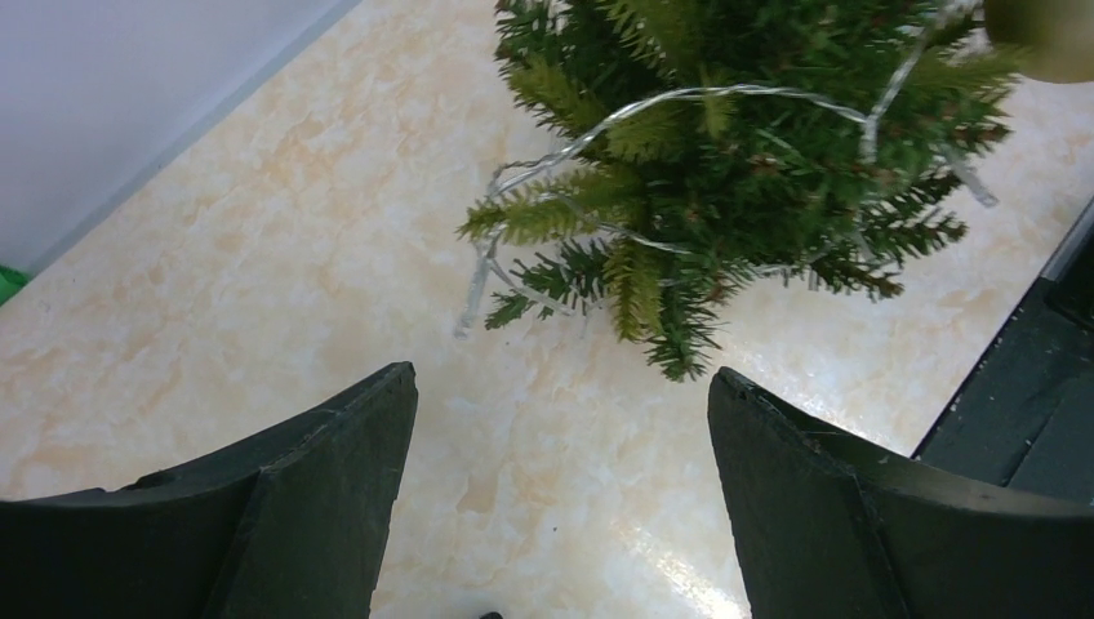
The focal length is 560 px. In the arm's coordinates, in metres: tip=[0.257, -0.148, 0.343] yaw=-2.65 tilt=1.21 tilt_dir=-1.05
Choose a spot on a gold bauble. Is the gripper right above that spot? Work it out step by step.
Gold bauble: pixel (1046, 26)
Going straight down, the gripper lands at: (587, 465)
Offset right in the image ≈ 0.148 m
Offset up in the image ≈ 0.105 m
Image right, in the arm's axes = (cos(yaw), sin(yaw)) = (cos(-2.65), sin(-2.65)) = (-0.882, -0.472)
Image up, in the arm's axes = (-sin(yaw), cos(yaw)) = (0.472, -0.882)
Move = offset right × image right + offset up × image up = 0.148 × (-0.882, -0.472) + 0.105 × (0.472, -0.882) = (-0.081, -0.162) m
Target = tip + move = (0.257, -0.148) + (-0.081, -0.162) = (0.176, -0.310) m
Length of the move = √((-0.081)² + (-0.162)²) = 0.181 m
Lined up (within 0.02 m)? 0.181 ≥ 0.02, so no
